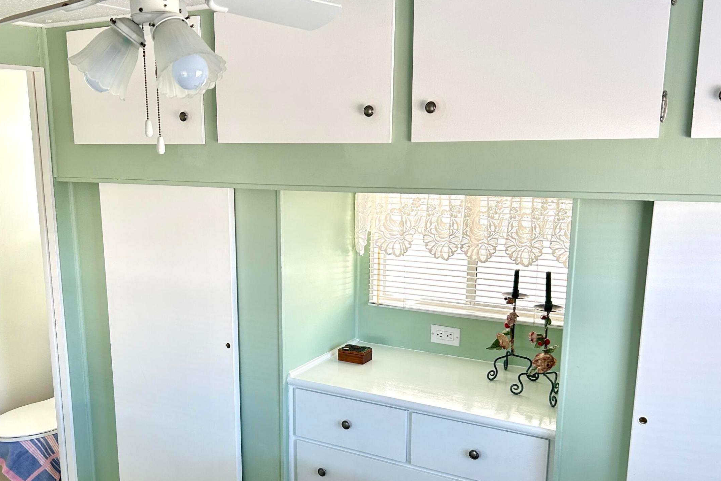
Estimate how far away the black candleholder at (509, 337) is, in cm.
247.3
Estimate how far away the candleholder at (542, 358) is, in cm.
228.3
